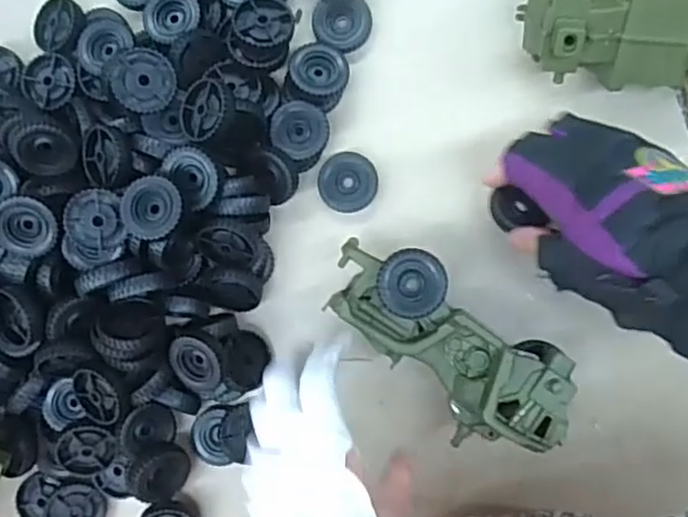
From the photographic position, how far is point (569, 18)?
1.400ft

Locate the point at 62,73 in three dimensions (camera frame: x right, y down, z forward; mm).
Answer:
(-218, -143, 520)

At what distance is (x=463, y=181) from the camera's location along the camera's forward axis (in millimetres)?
507

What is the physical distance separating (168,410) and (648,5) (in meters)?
0.43

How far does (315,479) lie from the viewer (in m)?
0.36

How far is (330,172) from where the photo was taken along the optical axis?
0.50 metres

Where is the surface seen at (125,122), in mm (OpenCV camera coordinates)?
(-160, -99, 490)

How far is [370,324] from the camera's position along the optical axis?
44.3 cm

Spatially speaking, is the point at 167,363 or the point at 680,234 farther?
the point at 167,363

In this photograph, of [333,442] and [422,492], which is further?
[422,492]

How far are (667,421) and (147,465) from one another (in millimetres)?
383

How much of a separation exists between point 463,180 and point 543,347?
136 millimetres

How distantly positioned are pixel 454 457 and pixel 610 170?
0.24m

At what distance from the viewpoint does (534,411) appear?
43.6cm

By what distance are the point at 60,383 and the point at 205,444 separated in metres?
0.12

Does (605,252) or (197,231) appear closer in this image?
(605,252)

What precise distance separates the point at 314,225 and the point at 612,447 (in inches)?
10.69

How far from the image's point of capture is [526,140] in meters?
0.42

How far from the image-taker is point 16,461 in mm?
513

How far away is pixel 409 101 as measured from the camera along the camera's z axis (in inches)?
20.29

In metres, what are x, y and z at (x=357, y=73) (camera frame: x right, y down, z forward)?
(0.011, -0.142, 0.517)
